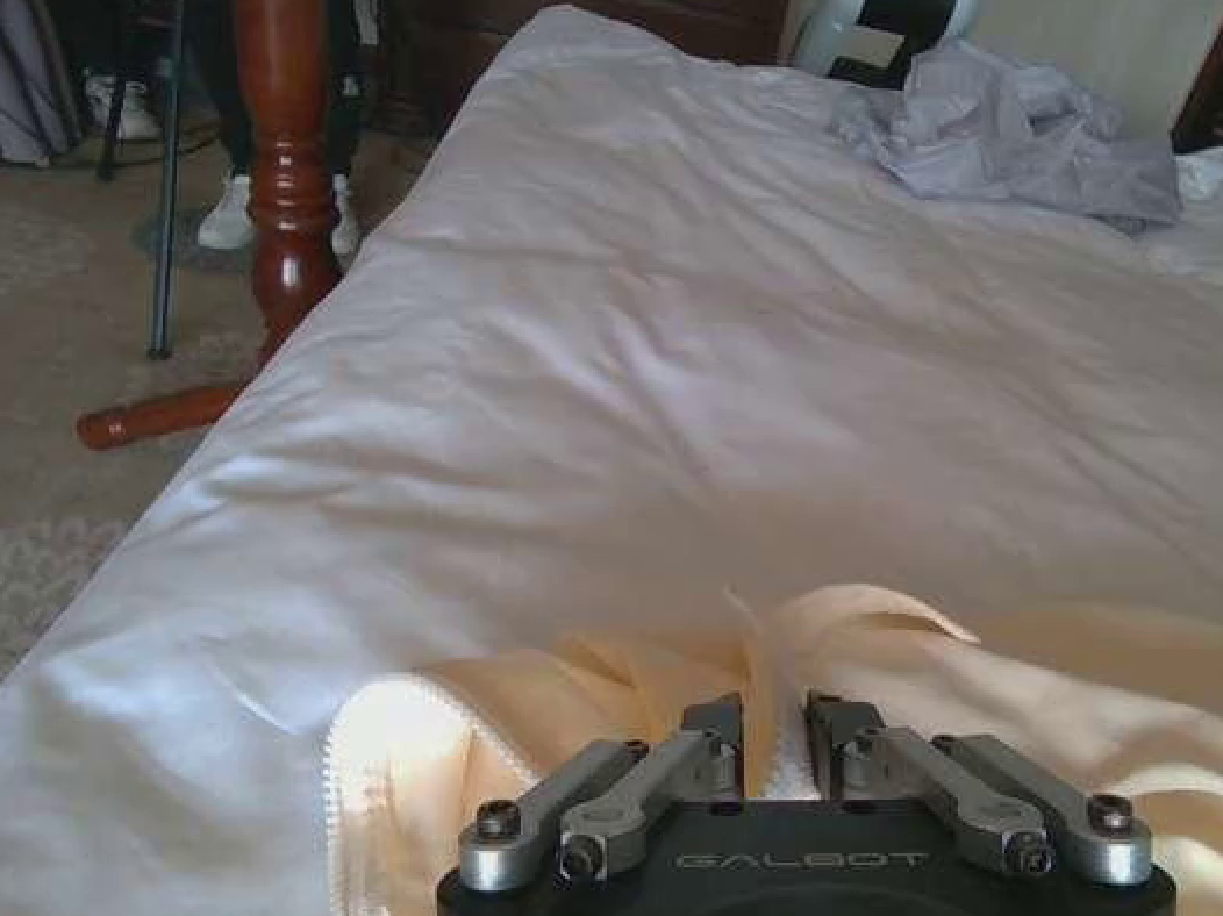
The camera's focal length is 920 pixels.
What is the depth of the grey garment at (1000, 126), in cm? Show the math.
Real size ≈ 40.0 cm
Edges: (847, 106), (1168, 148)
Apparent size = √((1168 − 847)² + (148 − 106)²) = 324 px
Depth = focal length × real size ÷ apparent size = 920 × 40.0 ÷ 324 = 113.6 cm
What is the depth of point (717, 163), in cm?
94.5
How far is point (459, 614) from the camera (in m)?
0.360
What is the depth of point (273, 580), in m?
0.355
